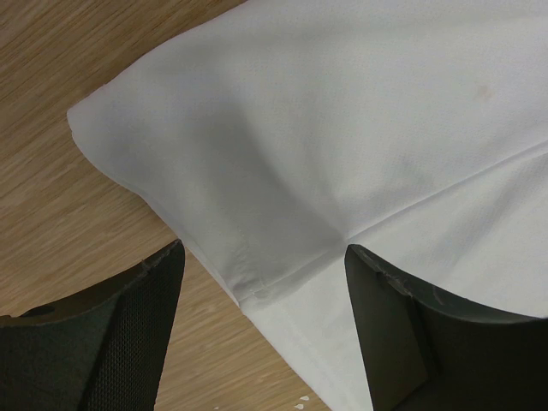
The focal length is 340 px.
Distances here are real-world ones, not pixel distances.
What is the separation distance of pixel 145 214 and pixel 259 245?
0.06m

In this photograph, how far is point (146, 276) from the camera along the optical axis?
10.2cm

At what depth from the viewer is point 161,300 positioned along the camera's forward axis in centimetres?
11.6

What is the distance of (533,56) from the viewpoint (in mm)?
136

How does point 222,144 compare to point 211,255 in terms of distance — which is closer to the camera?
point 222,144

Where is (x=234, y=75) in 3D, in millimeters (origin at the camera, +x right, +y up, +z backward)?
(-16, 51, -129)

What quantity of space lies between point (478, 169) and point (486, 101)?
0.03 meters

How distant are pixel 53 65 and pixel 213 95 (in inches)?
2.29

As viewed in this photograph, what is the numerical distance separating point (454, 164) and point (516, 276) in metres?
0.10

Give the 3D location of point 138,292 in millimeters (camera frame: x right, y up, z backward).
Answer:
(-39, -24, -95)

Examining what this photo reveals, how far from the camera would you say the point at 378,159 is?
0.500 feet

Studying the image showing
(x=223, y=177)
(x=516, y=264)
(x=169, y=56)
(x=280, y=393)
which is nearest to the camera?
(x=169, y=56)

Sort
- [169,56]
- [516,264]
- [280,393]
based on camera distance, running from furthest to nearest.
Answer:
1. [280,393]
2. [516,264]
3. [169,56]

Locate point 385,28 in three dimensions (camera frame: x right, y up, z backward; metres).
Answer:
(0.042, 0.067, -0.126)

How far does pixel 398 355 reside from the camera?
9.1 cm

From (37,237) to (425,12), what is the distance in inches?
7.50

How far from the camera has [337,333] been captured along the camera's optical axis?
208 millimetres

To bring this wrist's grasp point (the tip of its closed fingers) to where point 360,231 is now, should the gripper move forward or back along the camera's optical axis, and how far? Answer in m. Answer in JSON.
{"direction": "forward", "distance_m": 0.022}

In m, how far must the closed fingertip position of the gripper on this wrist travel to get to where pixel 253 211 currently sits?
0.02

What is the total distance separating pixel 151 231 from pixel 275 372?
130mm

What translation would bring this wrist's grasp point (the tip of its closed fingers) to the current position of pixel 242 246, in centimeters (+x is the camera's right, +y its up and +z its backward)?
(-1.3, -0.1, -1.9)

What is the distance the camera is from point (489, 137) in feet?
0.50

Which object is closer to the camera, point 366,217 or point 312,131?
point 312,131

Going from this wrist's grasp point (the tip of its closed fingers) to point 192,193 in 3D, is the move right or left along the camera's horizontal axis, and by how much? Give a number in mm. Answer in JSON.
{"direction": "left", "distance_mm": 34}

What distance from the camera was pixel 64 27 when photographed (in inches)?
4.56

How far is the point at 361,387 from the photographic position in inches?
9.47

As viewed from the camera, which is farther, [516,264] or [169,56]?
[516,264]
